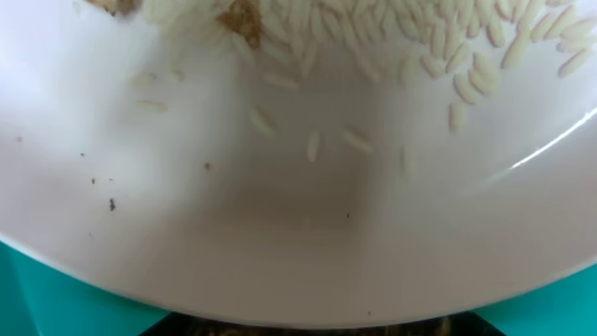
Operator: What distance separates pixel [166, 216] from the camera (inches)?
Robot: 3.5 inches.
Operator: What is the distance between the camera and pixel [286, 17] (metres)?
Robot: 0.077 metres.
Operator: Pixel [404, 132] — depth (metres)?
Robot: 0.081 metres.
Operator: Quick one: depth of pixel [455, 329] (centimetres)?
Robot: 8.3 centimetres.
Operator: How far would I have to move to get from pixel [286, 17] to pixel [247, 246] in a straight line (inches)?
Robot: 1.8 inches.
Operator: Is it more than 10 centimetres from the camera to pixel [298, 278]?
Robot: No.
